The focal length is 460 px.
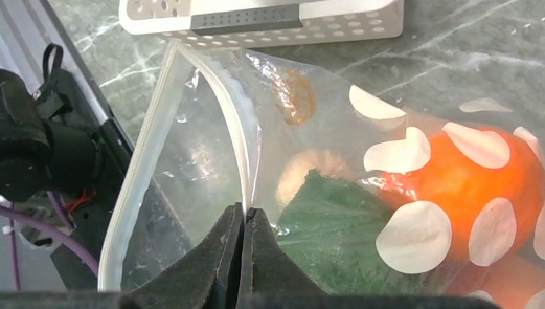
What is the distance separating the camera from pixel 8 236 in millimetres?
456

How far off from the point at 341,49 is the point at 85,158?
0.785 feet

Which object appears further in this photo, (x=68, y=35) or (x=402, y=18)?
(x=68, y=35)

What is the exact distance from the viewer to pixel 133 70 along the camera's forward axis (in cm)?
43.8

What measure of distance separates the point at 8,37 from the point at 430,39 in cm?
45.0

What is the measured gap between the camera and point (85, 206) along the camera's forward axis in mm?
420

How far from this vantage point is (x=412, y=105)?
1.114ft

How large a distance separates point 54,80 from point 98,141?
0.303 feet

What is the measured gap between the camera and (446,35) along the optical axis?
33.8 cm

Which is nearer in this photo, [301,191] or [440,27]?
[301,191]

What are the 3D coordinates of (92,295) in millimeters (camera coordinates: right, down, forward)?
(-13, 10, 33)

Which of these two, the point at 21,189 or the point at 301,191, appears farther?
the point at 21,189

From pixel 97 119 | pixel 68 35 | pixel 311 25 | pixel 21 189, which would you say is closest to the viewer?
pixel 311 25

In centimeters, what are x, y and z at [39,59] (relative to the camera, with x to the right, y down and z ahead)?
(-25.3, -10.3, 48.3)

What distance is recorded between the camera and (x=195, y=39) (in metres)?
0.349

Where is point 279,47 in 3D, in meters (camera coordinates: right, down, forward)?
(0.006, -0.090, 0.384)

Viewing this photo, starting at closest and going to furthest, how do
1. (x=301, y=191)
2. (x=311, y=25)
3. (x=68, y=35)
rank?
(x=301, y=191) → (x=311, y=25) → (x=68, y=35)

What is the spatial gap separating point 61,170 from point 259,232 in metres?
0.311

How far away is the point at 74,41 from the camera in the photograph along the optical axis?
471mm

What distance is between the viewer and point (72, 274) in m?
0.419

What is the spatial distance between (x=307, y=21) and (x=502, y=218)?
0.173 metres

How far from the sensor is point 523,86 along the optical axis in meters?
0.315

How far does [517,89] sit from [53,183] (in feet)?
1.192
